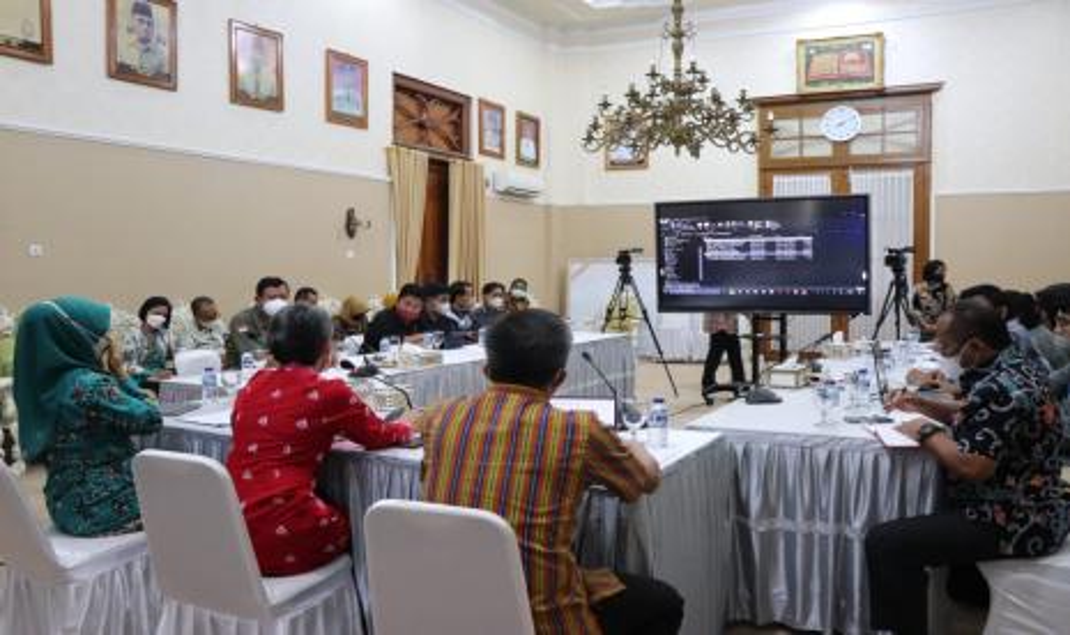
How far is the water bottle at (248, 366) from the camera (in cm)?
435.4
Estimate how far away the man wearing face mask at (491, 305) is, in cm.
798.2
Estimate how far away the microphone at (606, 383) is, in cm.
282.6
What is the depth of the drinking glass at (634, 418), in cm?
280.9
